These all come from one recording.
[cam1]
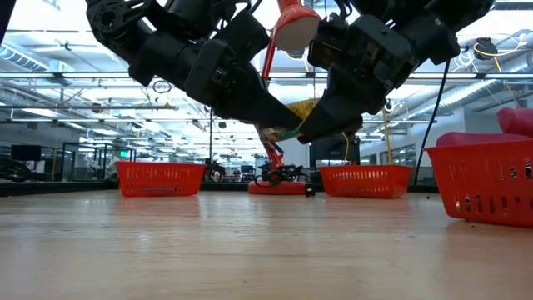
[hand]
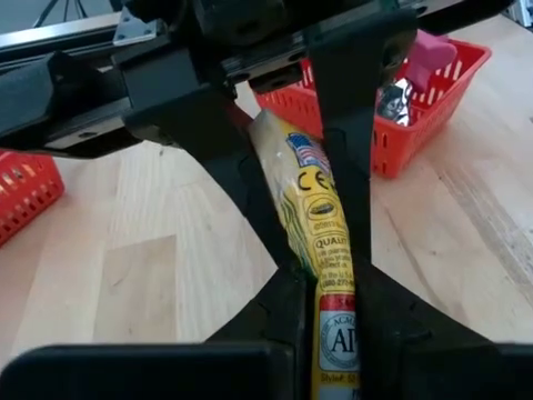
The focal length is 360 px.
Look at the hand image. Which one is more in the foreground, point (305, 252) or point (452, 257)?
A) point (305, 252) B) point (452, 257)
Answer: A
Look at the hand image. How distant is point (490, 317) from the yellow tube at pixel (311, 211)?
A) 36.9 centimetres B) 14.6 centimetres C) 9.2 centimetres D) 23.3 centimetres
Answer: B
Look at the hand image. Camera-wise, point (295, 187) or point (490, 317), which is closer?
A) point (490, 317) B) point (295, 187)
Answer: B
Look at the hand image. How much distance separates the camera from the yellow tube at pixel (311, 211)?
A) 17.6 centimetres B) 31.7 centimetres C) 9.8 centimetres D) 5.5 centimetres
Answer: C
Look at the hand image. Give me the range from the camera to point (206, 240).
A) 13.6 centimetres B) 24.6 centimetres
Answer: B
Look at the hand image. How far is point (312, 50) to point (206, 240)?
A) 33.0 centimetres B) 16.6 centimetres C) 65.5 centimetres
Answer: B
